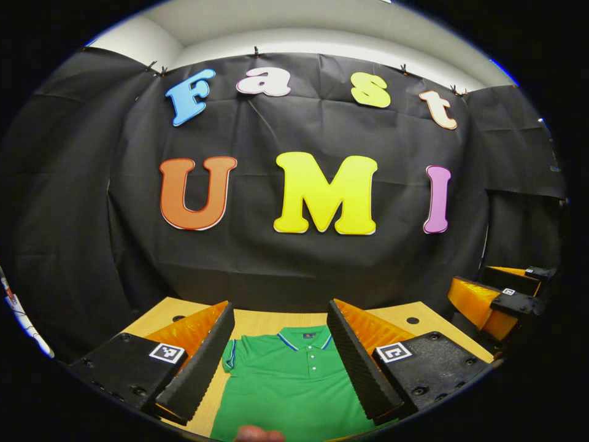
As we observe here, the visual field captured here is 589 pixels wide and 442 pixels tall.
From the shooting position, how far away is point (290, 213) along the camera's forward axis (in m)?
0.615

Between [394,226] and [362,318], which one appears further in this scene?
[394,226]

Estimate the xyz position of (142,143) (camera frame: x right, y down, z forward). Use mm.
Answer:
(-599, -355, 546)

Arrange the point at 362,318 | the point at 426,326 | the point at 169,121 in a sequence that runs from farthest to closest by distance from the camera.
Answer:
the point at 169,121, the point at 426,326, the point at 362,318

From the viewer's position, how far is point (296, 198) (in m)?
0.614

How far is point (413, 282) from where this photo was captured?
0.642 meters

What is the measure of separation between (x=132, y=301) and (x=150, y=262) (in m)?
0.251

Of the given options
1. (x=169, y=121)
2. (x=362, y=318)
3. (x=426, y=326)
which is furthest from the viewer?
(x=169, y=121)

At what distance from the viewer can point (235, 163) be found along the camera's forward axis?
0.606 meters

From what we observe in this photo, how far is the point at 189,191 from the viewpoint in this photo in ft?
1.958

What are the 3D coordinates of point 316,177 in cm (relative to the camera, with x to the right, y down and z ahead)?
(7.3, -15.8, 61.3)

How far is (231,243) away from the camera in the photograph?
614 millimetres

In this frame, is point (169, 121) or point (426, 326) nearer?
point (426, 326)

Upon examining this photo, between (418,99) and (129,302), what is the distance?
1.690 metres

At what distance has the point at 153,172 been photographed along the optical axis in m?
0.578

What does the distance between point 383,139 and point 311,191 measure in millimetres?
371

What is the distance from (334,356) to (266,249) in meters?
0.420

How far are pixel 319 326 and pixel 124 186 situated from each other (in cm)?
89.4

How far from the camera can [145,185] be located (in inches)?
22.19

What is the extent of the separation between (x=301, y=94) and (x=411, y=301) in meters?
1.043

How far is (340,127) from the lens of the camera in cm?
62.0

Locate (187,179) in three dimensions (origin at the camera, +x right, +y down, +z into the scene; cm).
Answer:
(-37.0, -16.6, 59.4)
